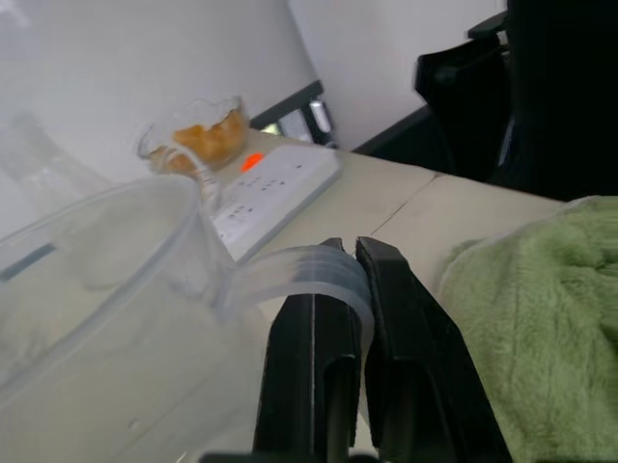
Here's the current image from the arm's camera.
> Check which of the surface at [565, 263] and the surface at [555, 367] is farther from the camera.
The surface at [565, 263]
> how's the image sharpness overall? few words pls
Soft and slightly hazy
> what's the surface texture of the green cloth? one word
Fuzzy
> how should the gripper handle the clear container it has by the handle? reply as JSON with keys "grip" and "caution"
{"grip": "keep the handle firmly between both fingers", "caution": "move slowly and keep it from tipping or hitting nearby items"}
